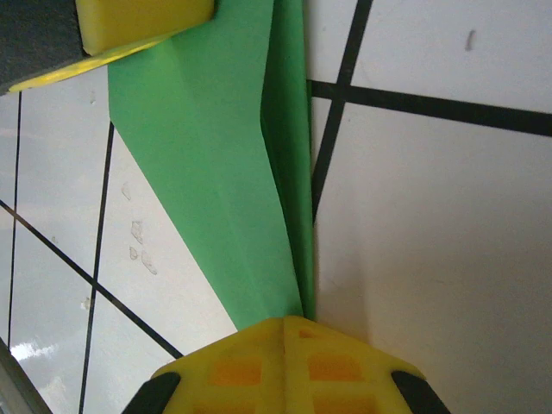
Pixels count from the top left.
Give the 3D distance separating the point at 361,232 and the point at 28,108. Roughly is fine. -> Roughly 204 mm.
Give the 3D distance separating the point at 452,285 and the point at 29,208. Roughly is fine. -> Roughly 223 mm.
Give the 3D distance separating the point at 59,387 and the point at 342,120. Roughly is fine. -> Roughly 213 mm.
How far is the point at 29,208 from me, looking through this camera? Roughly is fine. -> Its depth is about 198 mm.
What's the depth of the point at 342,120 in this frame? Roughly is fine. -> Its depth is about 83 mm.
distance camera the point at 361,232
Roughly is fine. -> 82 mm, roughly.
